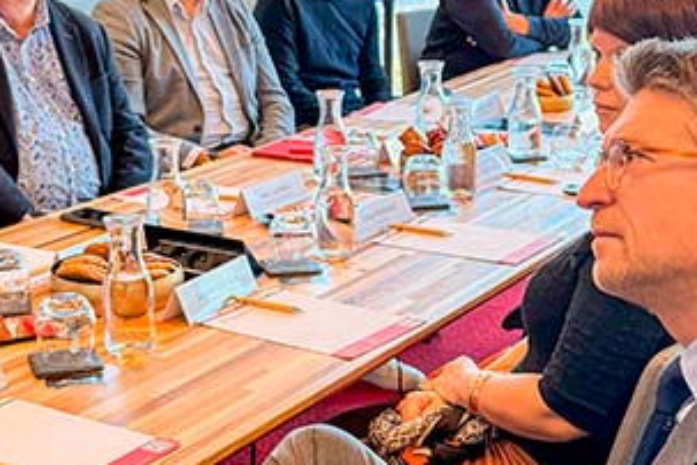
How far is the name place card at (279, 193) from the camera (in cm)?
310.4
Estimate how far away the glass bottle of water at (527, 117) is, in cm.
364.8
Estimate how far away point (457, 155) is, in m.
3.202
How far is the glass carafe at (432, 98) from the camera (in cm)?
368.8
